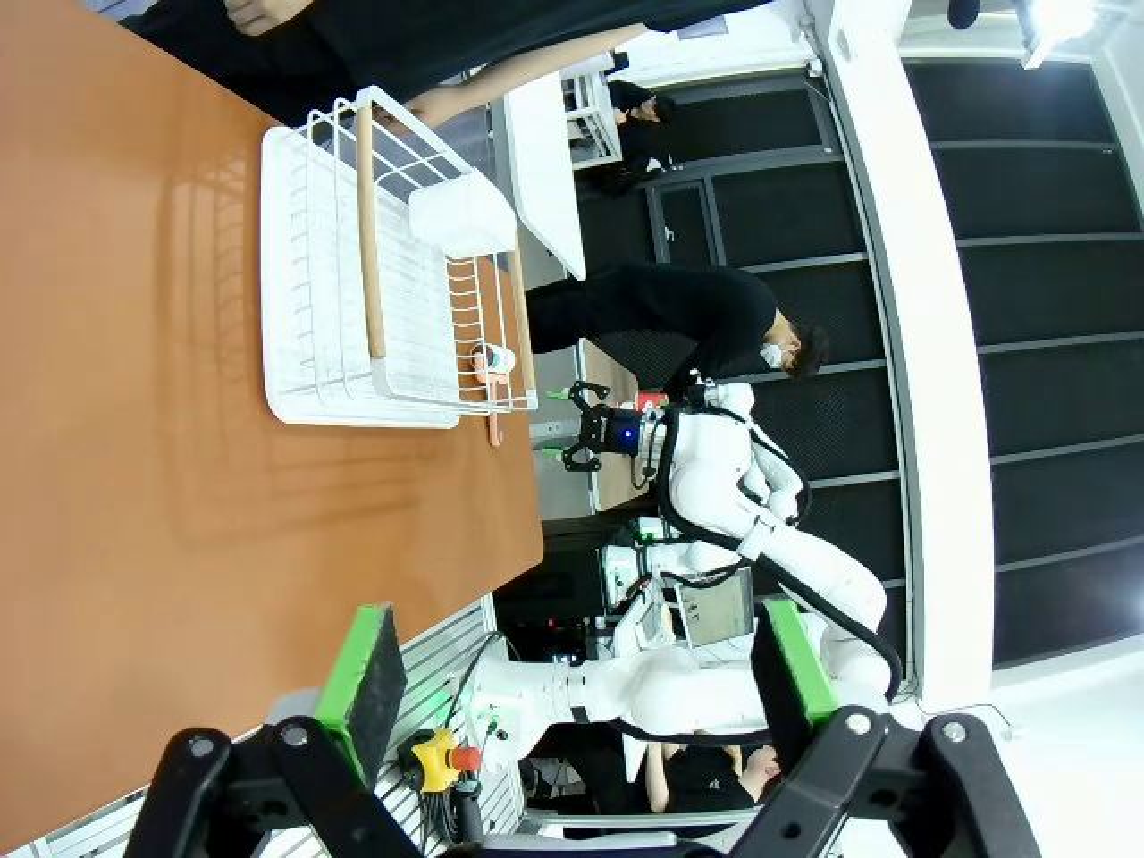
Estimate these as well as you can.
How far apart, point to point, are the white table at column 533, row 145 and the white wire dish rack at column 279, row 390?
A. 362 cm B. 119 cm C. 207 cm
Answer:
B.
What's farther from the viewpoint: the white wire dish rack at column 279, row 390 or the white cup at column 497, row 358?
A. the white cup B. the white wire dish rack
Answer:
A.
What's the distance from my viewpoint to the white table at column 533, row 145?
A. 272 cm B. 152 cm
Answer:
B.
